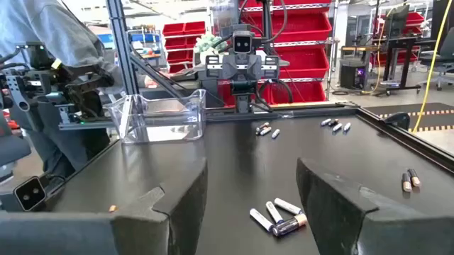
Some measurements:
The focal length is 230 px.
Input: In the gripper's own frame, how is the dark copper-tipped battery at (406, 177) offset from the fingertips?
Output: Right 29.1 centimetres; down 16.1 centimetres; forward 24.5 centimetres
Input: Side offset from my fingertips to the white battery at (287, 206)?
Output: Right 7.2 centimetres
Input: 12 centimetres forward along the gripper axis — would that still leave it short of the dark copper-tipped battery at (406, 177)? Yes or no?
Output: Yes
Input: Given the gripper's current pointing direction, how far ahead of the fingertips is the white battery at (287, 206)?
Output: 18.2 centimetres
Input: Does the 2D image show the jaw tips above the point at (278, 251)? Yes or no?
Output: Yes
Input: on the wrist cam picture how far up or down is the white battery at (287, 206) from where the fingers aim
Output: Down 17.0 centimetres
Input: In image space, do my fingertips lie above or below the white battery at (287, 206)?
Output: Above
